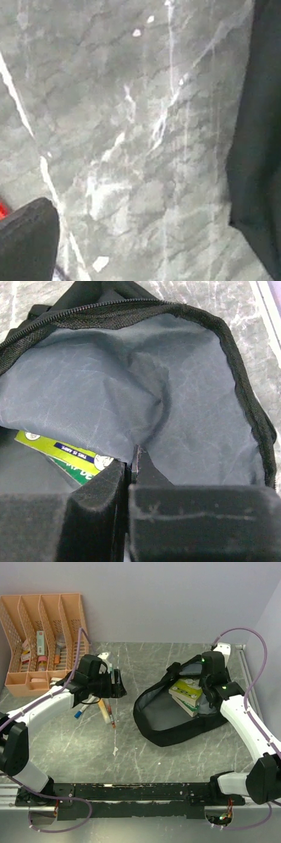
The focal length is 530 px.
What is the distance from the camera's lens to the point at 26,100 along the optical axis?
0.263 meters

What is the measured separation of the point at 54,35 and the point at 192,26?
75mm

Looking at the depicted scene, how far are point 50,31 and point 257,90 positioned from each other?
108mm

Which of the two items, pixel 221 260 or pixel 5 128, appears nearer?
pixel 5 128

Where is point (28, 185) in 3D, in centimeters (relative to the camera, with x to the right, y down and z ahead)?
(-5.4, 2.2, 26.6)

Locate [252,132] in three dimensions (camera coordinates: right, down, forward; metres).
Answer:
(0.060, -0.004, 0.275)

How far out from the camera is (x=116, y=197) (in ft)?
0.919

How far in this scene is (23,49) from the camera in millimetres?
261

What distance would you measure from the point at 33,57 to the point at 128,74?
4.9 cm

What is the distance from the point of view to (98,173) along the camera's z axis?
10.87 inches

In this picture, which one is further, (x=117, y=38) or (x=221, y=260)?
(x=221, y=260)

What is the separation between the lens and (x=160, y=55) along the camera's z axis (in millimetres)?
283

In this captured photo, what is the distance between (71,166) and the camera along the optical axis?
27.1cm

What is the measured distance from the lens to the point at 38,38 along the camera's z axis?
0.263 meters

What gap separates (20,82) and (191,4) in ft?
0.329

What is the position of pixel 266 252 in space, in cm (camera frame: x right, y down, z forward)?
(7.3, 6.4, 29.5)

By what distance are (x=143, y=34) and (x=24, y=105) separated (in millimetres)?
71

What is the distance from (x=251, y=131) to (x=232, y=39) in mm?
57

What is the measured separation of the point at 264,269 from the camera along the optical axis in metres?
0.312

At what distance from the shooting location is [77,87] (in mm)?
270
